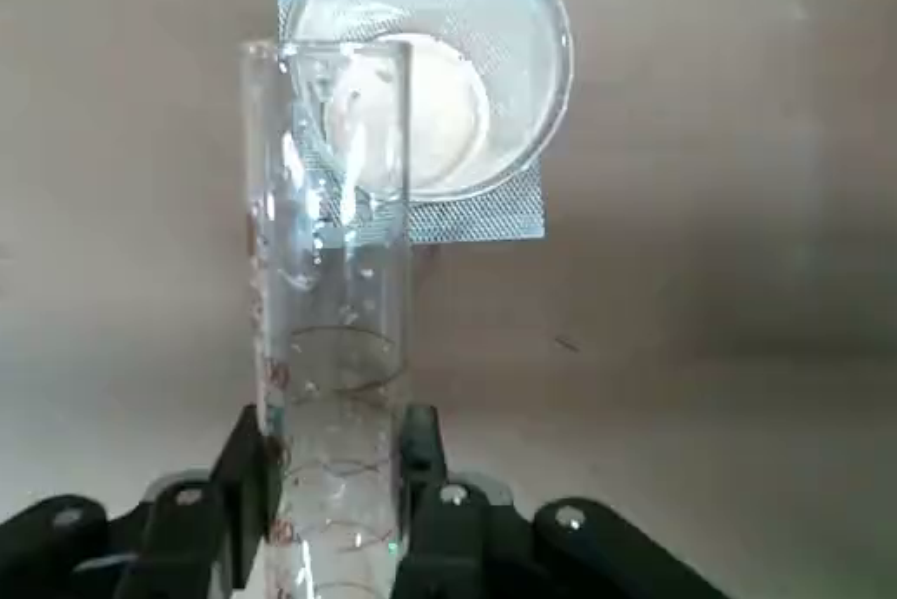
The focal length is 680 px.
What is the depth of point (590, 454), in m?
0.461
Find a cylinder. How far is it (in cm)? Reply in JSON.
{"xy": [327, 105], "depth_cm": 11.1}
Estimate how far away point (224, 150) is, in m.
0.452
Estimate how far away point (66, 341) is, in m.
0.444
